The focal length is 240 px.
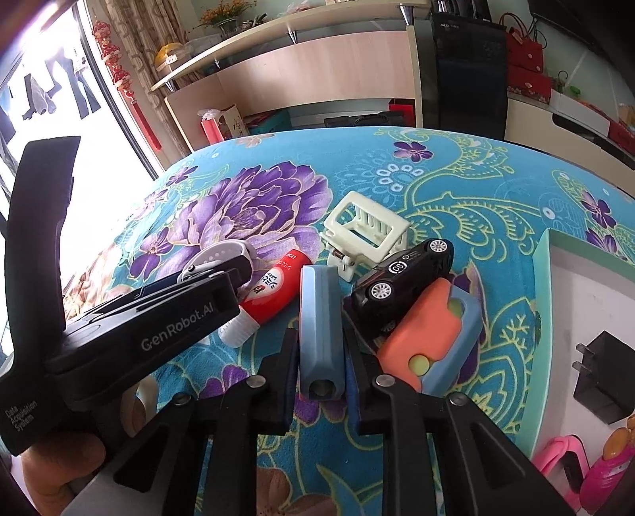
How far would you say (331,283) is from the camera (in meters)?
0.118

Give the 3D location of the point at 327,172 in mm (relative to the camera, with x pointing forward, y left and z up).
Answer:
(237, -11, 105)

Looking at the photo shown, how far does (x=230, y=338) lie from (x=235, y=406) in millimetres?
79

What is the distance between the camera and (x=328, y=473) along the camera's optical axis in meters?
0.091

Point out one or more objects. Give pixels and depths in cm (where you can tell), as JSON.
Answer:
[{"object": "black toy car", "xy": [404, 273], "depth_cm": 11.8}, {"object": "white cap", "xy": [239, 329], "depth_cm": 13.9}, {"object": "pink toy", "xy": [611, 472]}, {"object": "cream clip", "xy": [365, 230], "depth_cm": 16.6}, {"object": "black charger", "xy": [599, 376]}, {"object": "long blue bar-shaped case", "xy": [319, 329], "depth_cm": 10.2}]

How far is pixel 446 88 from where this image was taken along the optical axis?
0.712 m

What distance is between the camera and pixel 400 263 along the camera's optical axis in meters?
0.125

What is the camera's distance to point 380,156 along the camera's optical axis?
0.232m

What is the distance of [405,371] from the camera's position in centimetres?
10.1

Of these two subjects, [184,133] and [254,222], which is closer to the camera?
[254,222]

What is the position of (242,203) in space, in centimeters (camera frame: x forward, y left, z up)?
(24.3, 7.9, 7.4)

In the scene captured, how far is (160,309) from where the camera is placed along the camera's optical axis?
7.2 centimetres

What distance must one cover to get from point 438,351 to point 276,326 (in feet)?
0.315

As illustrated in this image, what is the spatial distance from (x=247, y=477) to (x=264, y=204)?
22.7 centimetres

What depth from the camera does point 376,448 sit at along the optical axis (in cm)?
9.5

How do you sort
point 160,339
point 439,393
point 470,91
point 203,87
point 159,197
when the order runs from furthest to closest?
point 203,87
point 470,91
point 159,197
point 439,393
point 160,339

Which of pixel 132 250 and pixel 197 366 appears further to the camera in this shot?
pixel 132 250

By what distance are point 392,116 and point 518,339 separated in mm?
1263
